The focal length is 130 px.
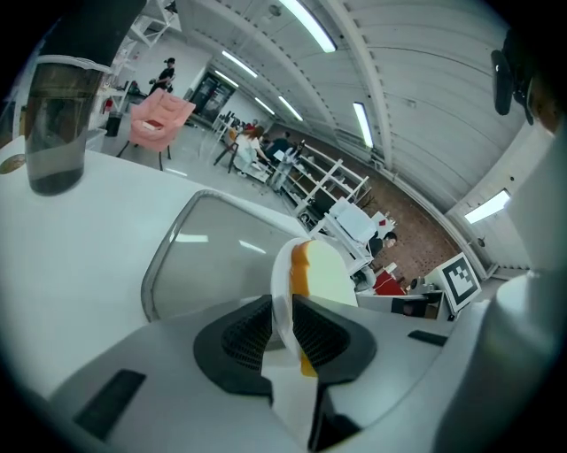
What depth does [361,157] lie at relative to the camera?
11.364 feet

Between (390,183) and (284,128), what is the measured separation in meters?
4.617

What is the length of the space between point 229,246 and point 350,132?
4.607 meters

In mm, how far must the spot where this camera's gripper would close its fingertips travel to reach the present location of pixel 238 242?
130

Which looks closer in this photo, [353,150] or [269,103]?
[353,150]

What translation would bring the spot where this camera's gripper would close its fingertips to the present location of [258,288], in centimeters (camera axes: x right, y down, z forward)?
(-4.0, 2.8, 5.9)

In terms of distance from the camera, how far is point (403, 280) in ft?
8.184

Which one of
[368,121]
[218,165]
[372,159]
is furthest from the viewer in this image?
[372,159]

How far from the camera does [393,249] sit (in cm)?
280.1

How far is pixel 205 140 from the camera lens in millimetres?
3353

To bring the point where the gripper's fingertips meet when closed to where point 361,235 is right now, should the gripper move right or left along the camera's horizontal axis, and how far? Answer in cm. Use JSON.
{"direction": "right", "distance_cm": 76.4}

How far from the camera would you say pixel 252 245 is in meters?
0.226

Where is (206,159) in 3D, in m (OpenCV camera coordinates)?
(-1.588, -1.444, 2.431)

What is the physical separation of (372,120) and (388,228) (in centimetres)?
243.9

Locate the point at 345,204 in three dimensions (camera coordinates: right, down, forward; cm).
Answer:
(78.1, -28.6, 154.5)

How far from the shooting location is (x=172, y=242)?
0.126 m

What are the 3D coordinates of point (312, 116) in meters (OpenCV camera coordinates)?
(1.091, -4.080, 3.991)

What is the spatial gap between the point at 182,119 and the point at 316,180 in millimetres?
3807

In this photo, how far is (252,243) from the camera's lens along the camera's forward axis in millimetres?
232

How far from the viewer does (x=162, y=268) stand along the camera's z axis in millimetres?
100

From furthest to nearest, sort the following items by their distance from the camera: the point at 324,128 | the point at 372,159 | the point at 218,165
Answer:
the point at 324,128, the point at 372,159, the point at 218,165

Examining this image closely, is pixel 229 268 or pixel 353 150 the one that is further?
pixel 353 150

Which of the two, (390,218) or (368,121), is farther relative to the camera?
(390,218)

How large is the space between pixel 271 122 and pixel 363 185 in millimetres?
4752

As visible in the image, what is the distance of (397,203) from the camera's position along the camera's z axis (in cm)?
288.6

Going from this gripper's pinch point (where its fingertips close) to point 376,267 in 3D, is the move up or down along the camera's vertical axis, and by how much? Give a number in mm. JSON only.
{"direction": "down", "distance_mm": 975}

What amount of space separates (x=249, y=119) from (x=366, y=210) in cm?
559.6
